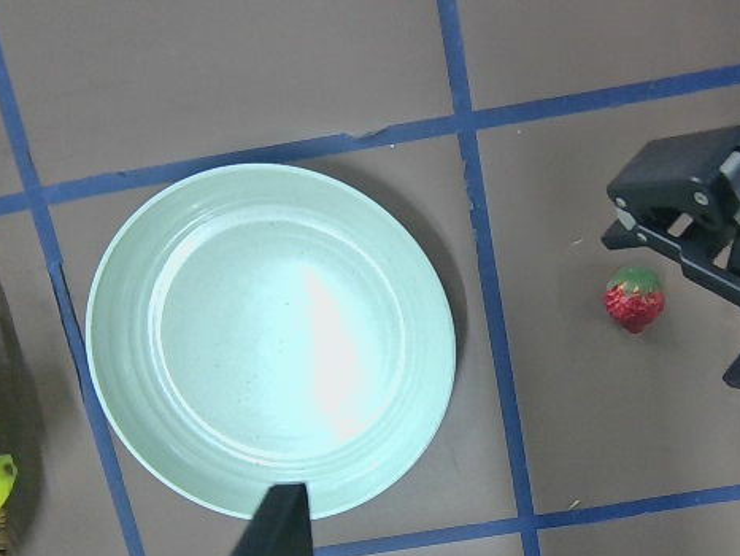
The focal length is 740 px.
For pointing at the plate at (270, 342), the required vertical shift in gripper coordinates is down.
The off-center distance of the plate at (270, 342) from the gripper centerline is 135 millimetres left.
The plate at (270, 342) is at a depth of 418 millimetres.
